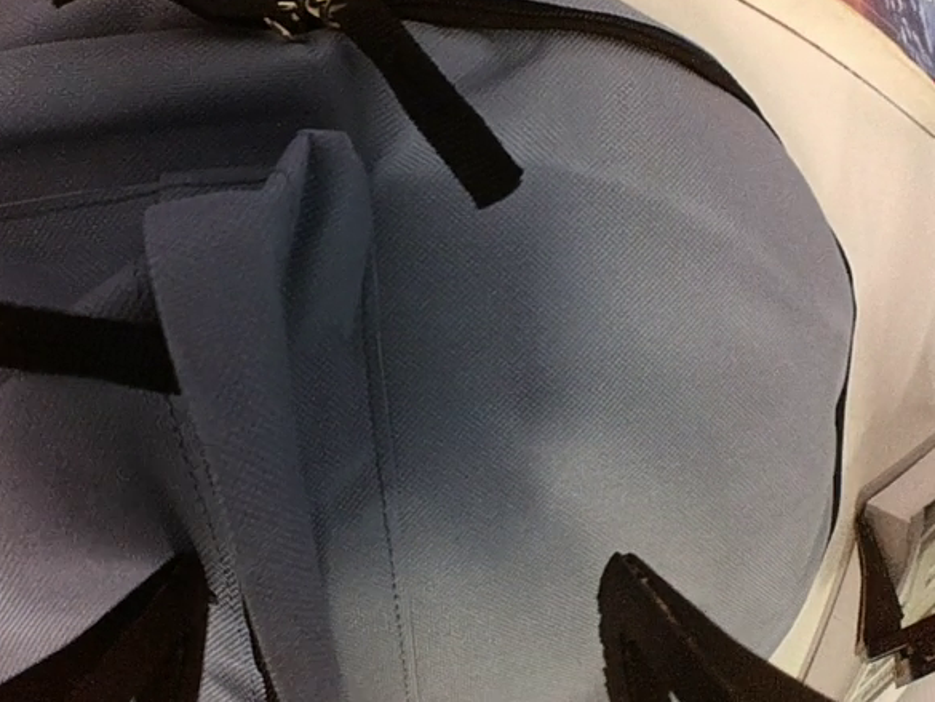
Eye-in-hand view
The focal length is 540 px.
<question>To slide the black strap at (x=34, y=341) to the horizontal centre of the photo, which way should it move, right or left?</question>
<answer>right</answer>
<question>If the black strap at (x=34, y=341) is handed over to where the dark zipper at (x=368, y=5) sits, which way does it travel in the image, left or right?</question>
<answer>right</answer>
